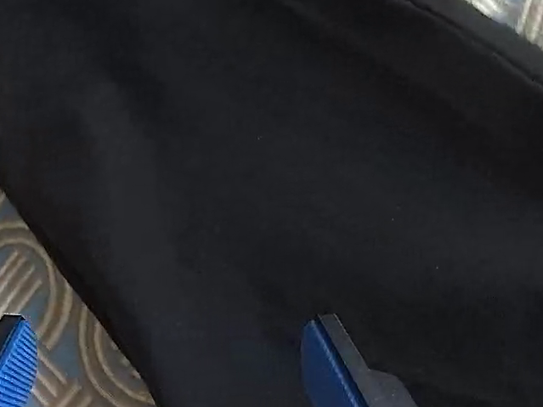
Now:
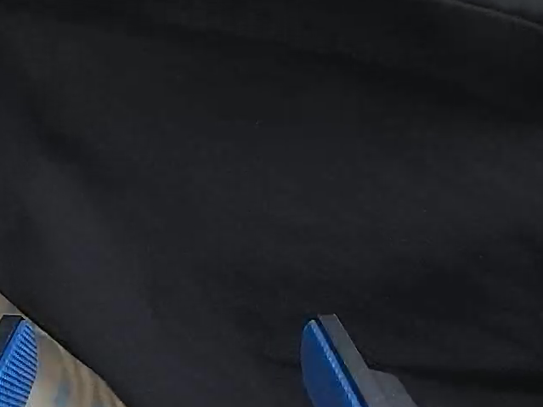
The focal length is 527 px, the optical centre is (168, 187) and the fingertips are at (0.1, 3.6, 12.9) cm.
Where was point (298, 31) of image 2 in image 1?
[401, 57]
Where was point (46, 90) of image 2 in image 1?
[130, 15]
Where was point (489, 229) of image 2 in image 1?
[507, 277]
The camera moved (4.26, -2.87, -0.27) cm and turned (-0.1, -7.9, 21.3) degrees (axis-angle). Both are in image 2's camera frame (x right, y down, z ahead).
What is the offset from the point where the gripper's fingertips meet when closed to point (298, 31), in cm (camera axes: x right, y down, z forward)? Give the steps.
Same point in image 1: (401, 57)
Lens distortion: too large to triangulate
Depth ≈ 17.5 cm
Right of the camera ≈ 4.6 cm
Down from the camera ≈ -5.4 cm
Offset = (right, down, depth) - fingertips = (4.6, -5.4, 17.5) - (0.1, 3.6, 12.9) = (4.5, -9.0, 4.6) cm
Between the fingers? no
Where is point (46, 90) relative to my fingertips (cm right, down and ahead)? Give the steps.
Same point in image 1: (130, 15)
Lens distortion: small
With the camera's turn undone = (130, 15) rotated by (0.1, 7.9, -21.3) degrees = (141, 28)
Shift in x = 141 - 46 = 95 px
Pixels from centre = 141 - 168 = -27 px
Depth = (focal length · move right - pixels from centre · move ahead) / shift = (527 · 4.26 - (-27) · (-0.27)) / 95 = (2245.02 - 7.29) / 95 = 2237.73 / 95 = 23.6 cm
Right of the camera ≈ -5.6 cm
Down from the camera ≈ -4.5 cm
Offset = (right, down, depth) - fingertips = (-5.6, -4.5, 23.6) - (0.1, 3.6, 12.9) = (-5.7, -8.1, 10.7) cm
Between the fingers? no
